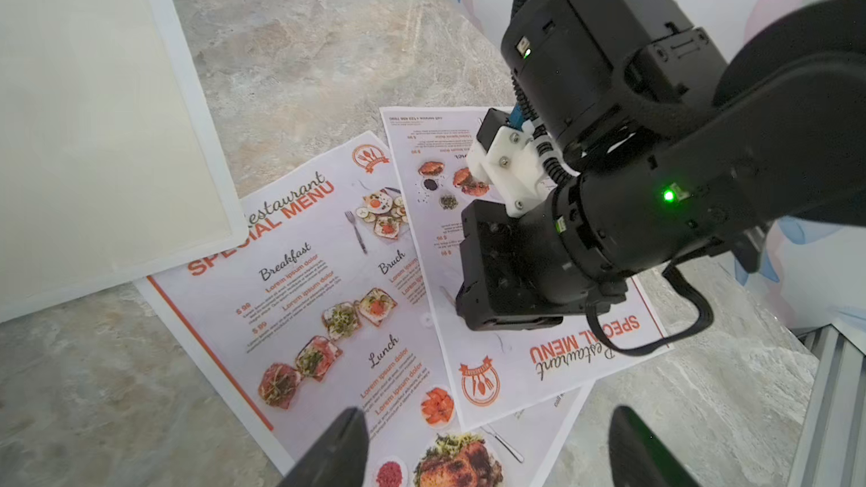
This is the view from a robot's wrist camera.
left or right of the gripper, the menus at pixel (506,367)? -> I'd say right.
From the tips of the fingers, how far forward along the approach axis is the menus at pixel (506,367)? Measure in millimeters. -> Around 149 millimeters forward.
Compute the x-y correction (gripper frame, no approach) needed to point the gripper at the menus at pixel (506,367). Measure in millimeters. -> Shift 13 millimeters right and 151 millimeters down.
